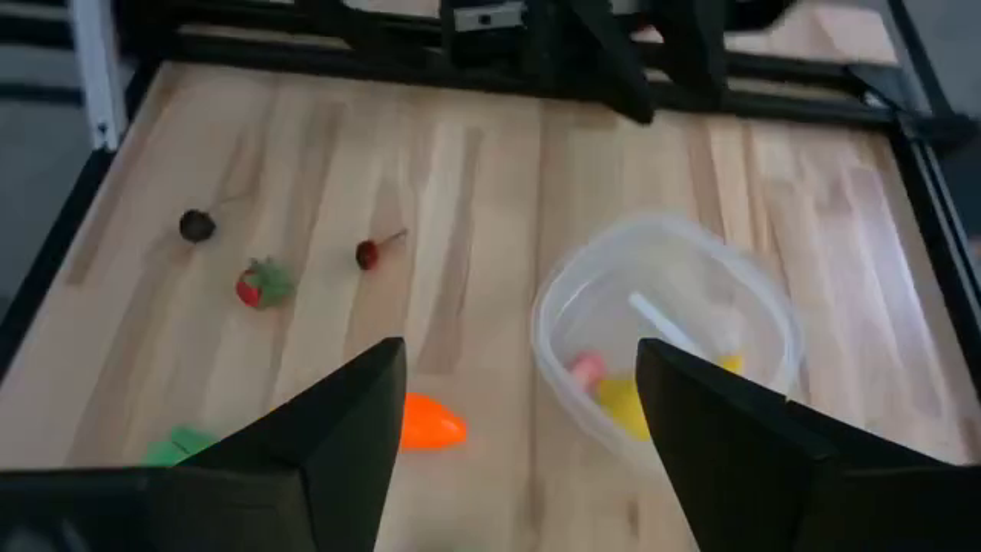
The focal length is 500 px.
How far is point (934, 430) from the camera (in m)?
0.371
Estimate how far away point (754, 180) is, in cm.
45.8
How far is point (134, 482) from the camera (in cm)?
3.4
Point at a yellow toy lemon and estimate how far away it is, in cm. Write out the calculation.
Position in the image: (618, 397)
Endpoints: (612, 378), (627, 432)
Size in the image = √((627 - 612)² + (432 - 378)²) = 56 px
Real size ≈ 3.5 cm
Depth = focal length · real size / size in the image = 500 · 3.5 / 56 = 31.2 cm
